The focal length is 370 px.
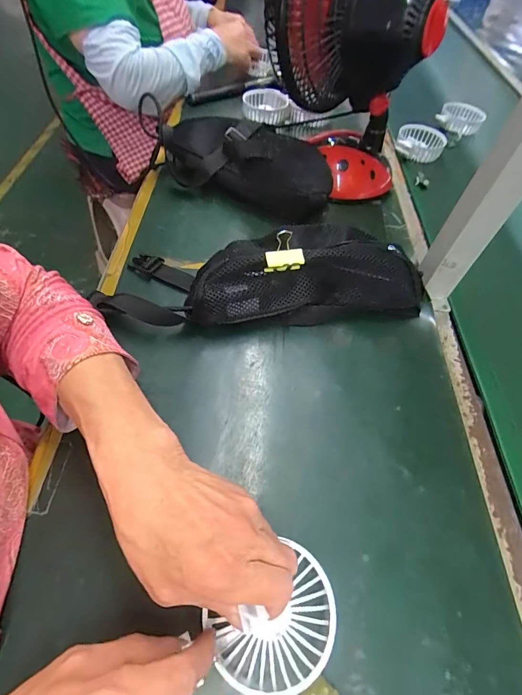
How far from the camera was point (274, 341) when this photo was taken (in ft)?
1.37

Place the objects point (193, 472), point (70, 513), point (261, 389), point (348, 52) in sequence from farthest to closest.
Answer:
point (348, 52) → point (261, 389) → point (70, 513) → point (193, 472)

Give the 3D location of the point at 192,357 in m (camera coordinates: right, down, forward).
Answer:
(-0.076, 0.011, 0.402)

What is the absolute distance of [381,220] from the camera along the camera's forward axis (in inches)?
22.60

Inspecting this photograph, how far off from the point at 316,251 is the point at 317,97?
12.19 inches

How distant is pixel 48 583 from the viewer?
276 mm

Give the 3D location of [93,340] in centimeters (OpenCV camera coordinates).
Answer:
(-13.4, -0.6, 29.2)

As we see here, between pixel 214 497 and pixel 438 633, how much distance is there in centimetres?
20.3

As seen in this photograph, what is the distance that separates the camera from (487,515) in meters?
0.33

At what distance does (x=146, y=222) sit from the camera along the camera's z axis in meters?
0.53

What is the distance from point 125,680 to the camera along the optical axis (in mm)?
182

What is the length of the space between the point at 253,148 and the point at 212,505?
1.597ft

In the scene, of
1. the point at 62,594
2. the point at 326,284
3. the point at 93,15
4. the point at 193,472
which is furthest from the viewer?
the point at 93,15

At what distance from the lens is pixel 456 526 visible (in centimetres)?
31.9

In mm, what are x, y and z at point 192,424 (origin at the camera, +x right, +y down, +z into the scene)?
(-67, 76, 357)

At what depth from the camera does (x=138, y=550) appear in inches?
8.36

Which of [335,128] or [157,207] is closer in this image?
[157,207]

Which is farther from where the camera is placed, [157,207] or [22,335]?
[157,207]

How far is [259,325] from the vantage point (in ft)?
1.38

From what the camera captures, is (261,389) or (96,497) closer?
(96,497)

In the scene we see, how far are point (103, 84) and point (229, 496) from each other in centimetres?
77.1

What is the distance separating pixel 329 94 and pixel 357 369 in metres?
0.43

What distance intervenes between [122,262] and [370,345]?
32.8 cm
